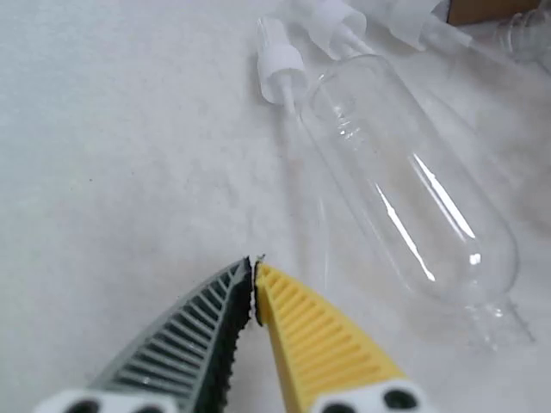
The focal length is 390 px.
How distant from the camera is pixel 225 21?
22.8 centimetres

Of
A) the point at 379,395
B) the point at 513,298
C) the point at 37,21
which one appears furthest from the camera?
the point at 37,21

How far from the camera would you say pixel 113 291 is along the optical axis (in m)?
0.189

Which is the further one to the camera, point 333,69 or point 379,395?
point 333,69

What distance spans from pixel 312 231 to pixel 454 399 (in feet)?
0.260

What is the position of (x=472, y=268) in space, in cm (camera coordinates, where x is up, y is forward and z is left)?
(-2.2, 14.4, -7.2)

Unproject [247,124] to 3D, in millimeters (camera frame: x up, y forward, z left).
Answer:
(43, 198, 15)

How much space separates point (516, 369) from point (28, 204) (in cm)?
25.1

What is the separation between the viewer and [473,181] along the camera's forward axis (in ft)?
0.504

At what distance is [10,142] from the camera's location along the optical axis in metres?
0.252

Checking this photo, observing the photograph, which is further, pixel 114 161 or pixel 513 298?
pixel 114 161

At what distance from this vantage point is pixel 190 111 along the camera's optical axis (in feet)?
0.697

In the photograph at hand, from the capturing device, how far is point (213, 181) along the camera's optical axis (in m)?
0.193

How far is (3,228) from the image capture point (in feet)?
0.748

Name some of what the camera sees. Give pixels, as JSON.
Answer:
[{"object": "clear bottle", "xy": [405, 181]}]

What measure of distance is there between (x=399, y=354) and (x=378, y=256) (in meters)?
0.037

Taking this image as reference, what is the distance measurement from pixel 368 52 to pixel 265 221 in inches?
3.77

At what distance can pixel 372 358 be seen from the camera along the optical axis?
3.52 inches
